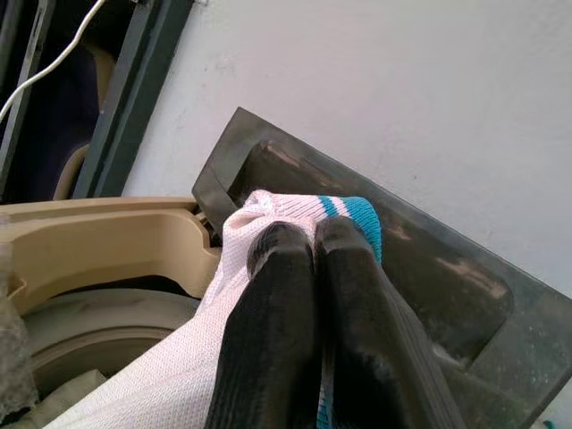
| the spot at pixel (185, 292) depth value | 0.502 meters |
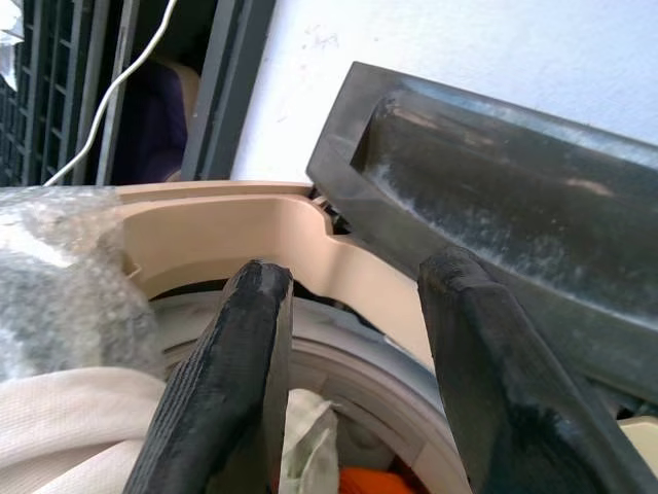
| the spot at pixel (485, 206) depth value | 0.374 meters |
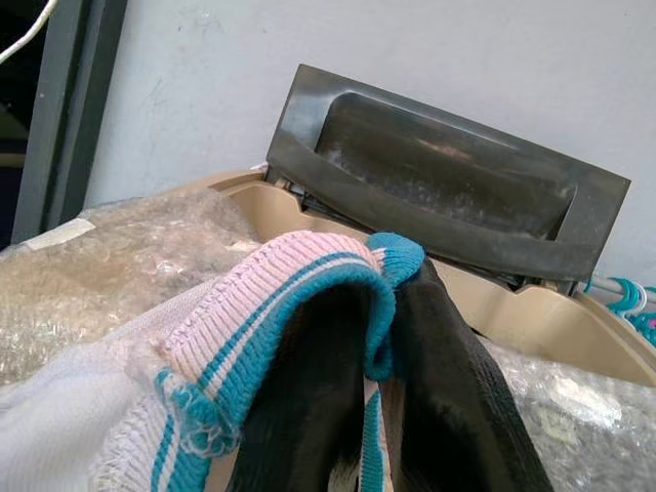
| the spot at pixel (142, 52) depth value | 0.726 meters |
